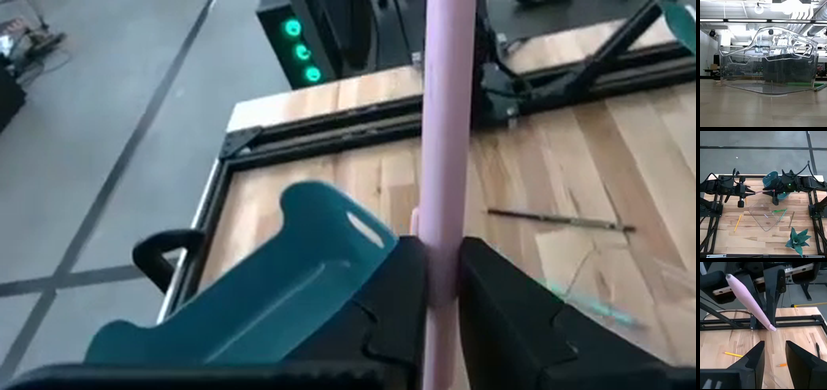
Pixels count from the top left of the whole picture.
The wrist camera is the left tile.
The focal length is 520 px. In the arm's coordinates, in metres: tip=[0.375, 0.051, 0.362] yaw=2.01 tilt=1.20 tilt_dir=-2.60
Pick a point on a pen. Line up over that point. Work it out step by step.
Pen: at (447, 123)
Where the gripper would land: (450, 264)
Error right in the image ≈ 0.007 m
Error up in the image ≈ 0.007 m
Image right, in the arm's axes = (cos(yaw), sin(yaw)) = (cos(2.01), sin(2.01)) = (-0.425, 0.905)
Image up, in the arm's axes = (-sin(yaw), cos(yaw)) = (-0.905, -0.425)
Move = error right · image right + error up · image up = 0.007 · (-0.425, 0.905) + 0.007 · (-0.905, -0.425) = (-0.009, 0.003) m
Target = tip + move = (0.375, 0.051) + (-0.009, 0.003) = (0.366, 0.054) m
Distance to move = √((-0.009)² + 0.003²) = 0.009 m
Lined up already (within 0.02 m)? 0.009 < 0.02, so yes
